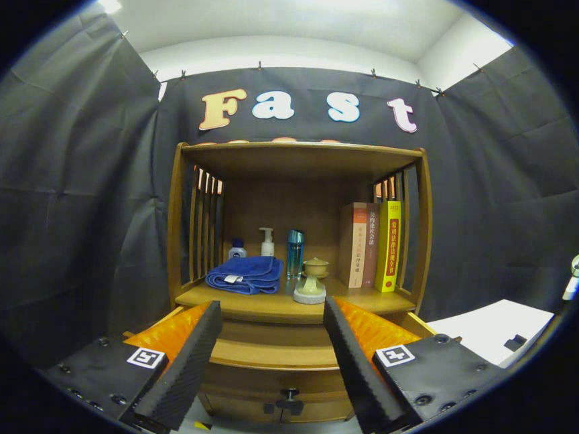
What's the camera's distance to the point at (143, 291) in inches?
36.7 inches
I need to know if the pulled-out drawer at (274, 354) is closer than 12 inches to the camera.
No
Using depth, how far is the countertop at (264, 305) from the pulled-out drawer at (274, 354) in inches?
5.3 inches
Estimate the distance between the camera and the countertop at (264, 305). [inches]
17.9 inches
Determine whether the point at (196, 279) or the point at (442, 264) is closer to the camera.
The point at (196, 279)
